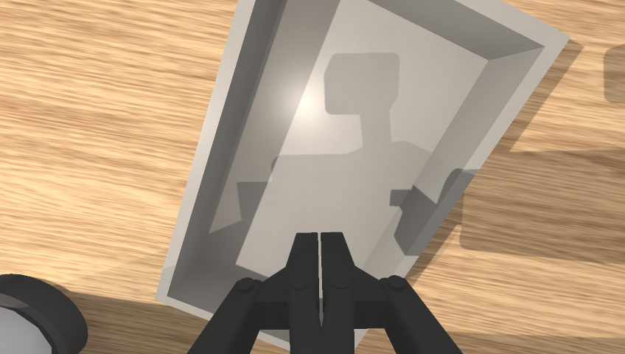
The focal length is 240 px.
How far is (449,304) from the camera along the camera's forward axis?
0.556 feet

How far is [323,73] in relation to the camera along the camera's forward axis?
0.126 meters

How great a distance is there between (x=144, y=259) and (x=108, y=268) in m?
0.031

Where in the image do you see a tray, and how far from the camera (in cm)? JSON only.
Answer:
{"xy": [346, 134], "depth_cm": 13.5}

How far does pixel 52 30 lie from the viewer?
0.130m

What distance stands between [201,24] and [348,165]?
0.354 ft

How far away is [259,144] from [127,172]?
0.294 feet

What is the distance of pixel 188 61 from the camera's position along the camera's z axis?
13.1 cm

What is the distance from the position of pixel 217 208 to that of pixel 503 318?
0.211 metres

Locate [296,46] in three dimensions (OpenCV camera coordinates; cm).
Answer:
(-0.8, -6.6, 12.3)

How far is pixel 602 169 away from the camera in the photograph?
135 millimetres

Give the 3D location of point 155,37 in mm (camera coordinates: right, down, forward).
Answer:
(-83, -74, 128)

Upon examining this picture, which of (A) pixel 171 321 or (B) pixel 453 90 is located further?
(A) pixel 171 321

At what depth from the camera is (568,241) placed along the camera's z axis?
0.491ft

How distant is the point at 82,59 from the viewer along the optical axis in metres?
0.134

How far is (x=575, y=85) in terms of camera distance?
0.405ft

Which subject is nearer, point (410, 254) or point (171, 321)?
point (410, 254)

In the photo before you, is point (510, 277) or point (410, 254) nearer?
point (410, 254)
